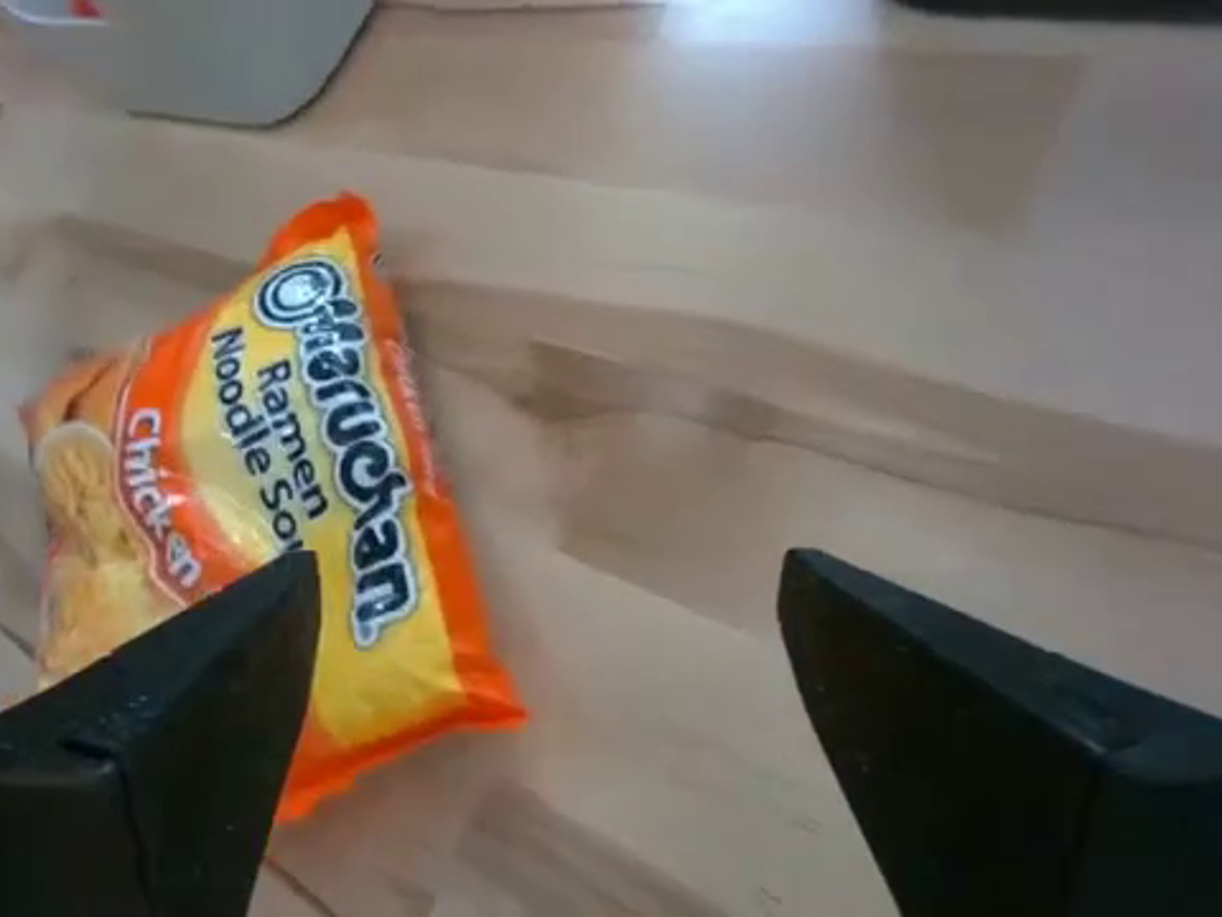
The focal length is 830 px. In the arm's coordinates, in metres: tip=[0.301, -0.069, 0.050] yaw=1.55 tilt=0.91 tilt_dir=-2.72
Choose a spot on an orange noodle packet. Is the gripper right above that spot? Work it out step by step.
Orange noodle packet: pixel (227, 441)
Where the gripper would land: (699, 666)
Error right in the image ≈ -0.091 m
Error up in the image ≈ 0.051 m
Image right, in the arm's axes = (cos(yaw), sin(yaw)) = (cos(1.55), sin(1.55)) = (0.021, 1.000)
Image up, in the arm's axes = (-sin(yaw), cos(yaw)) = (-1.000, 0.021)
Move = error right · image right + error up · image up = -0.091 · (0.021, 1.000) + 0.051 · (-1.000, 0.021) = (-0.053, -0.090) m
Goal = tip + move = (0.301, -0.069) + (-0.053, -0.090) = (0.248, -0.159) m
Length of the move = √((-0.053)² + (-0.090)²) = 0.104 m
Lined up (within 0.02 m)? 0.104 ≥ 0.02, so no
